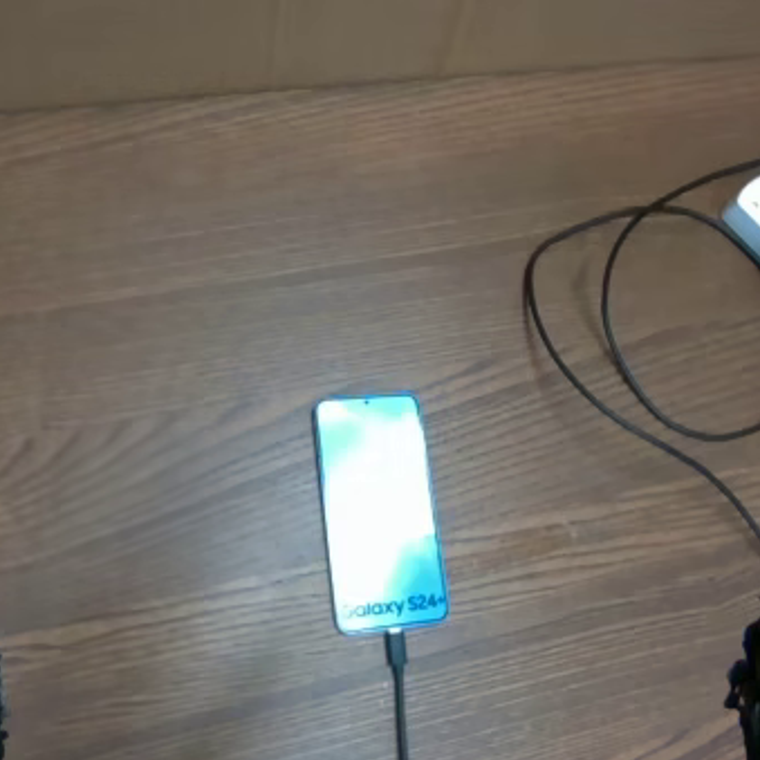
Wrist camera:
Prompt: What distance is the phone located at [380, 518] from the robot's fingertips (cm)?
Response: 40.1

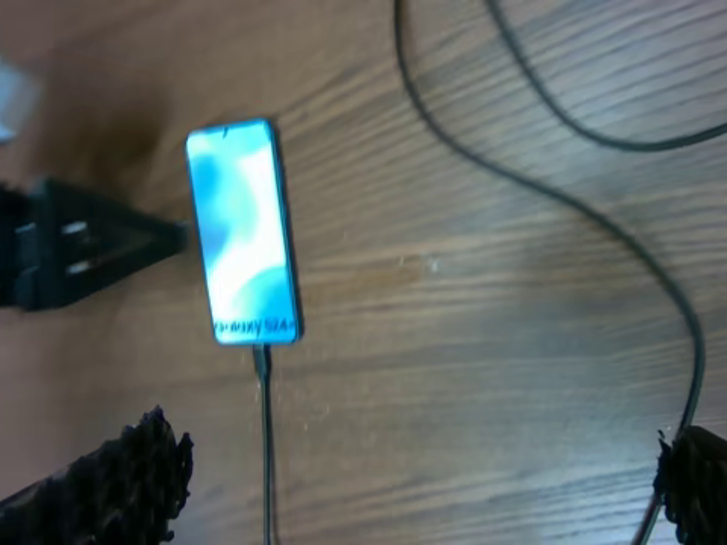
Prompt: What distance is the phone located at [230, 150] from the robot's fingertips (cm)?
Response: 31.0

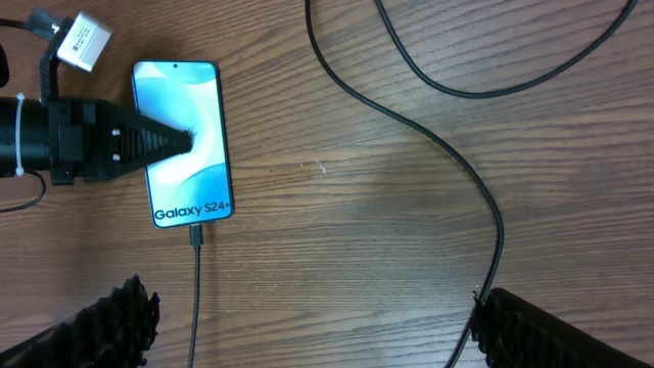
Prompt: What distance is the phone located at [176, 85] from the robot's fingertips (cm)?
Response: 30.0

